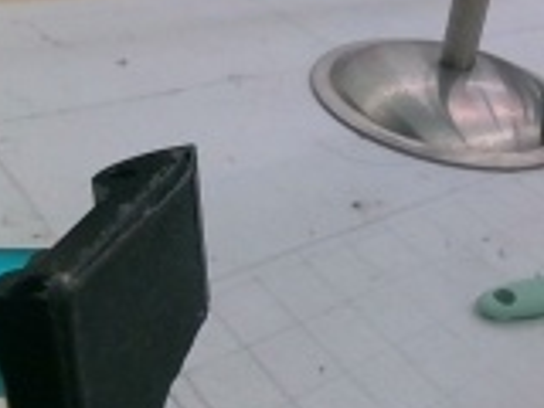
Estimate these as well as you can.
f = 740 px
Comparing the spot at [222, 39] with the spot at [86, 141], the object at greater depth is the spot at [222, 39].
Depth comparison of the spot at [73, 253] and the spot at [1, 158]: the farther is the spot at [1, 158].
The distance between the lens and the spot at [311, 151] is 32.7 cm.
